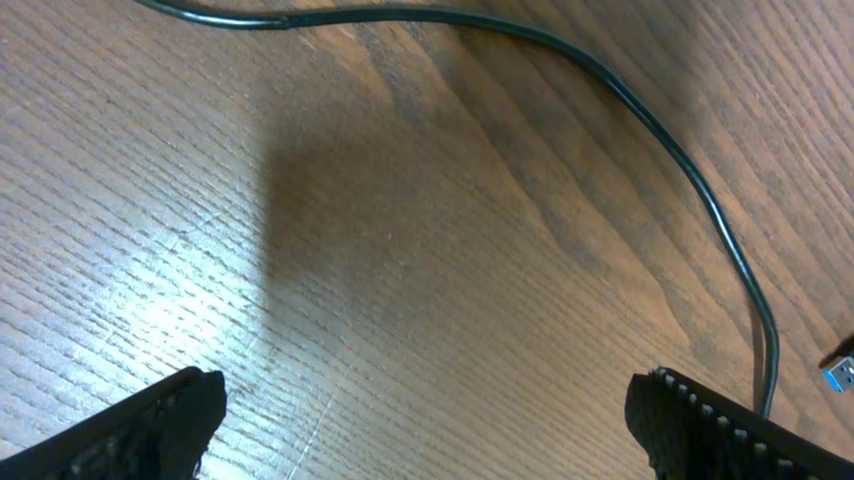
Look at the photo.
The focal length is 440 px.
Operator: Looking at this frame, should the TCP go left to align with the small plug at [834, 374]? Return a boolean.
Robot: false
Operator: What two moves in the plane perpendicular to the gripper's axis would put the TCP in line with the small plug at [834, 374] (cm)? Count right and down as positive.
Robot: (19.3, 7.5)
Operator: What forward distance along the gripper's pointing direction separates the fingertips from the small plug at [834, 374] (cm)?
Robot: 8.6
